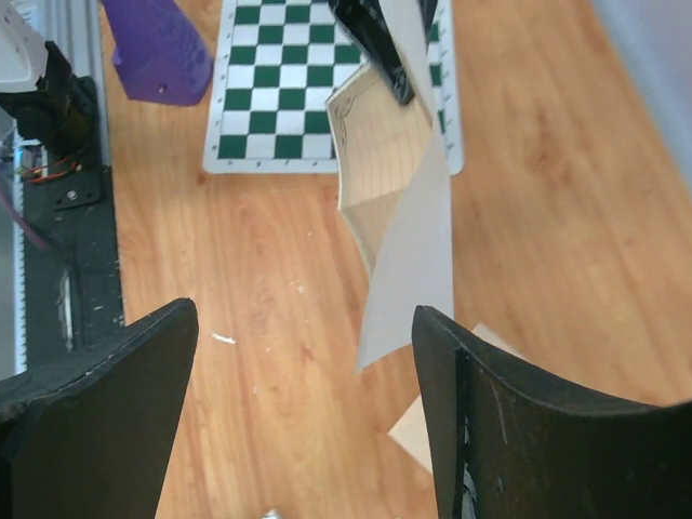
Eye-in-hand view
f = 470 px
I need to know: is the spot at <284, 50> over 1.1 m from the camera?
nope

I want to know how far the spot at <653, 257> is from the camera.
0.564 m

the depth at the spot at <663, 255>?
0.564 m

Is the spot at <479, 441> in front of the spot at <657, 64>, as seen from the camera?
yep

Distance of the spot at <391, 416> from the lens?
0.506 m

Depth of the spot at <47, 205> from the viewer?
0.576 m

